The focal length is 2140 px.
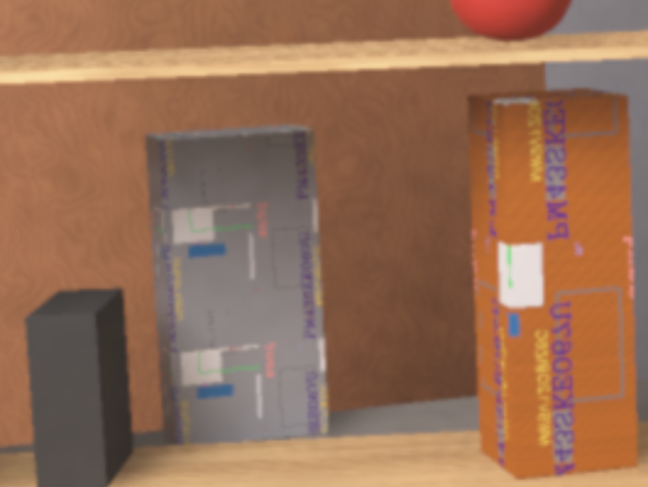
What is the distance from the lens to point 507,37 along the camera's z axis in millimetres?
1116

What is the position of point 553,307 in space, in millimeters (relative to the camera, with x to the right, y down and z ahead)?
(119, 33, 1103)

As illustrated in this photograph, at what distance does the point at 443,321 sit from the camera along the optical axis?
1674mm

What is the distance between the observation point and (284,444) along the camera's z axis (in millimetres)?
1222

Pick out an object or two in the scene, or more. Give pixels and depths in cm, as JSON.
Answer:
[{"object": "box", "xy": [79, 390], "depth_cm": 112.7}]

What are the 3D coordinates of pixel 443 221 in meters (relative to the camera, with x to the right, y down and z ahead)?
(0.093, -0.017, 1.665)

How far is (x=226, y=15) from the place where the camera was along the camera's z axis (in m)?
1.60

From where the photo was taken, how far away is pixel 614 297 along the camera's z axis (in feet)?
3.64

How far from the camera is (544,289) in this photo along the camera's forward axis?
1.10 meters

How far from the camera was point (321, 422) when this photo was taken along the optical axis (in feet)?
4.14

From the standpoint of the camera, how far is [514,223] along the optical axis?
3.585 feet
